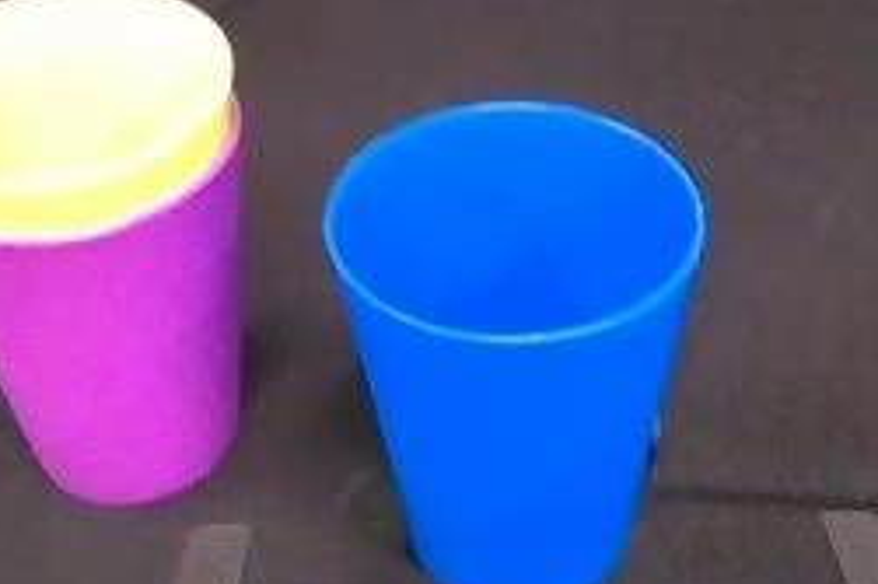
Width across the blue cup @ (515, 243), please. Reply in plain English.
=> Looks like 5.5 cm.
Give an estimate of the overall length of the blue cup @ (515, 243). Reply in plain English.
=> My estimate is 9.1 cm.
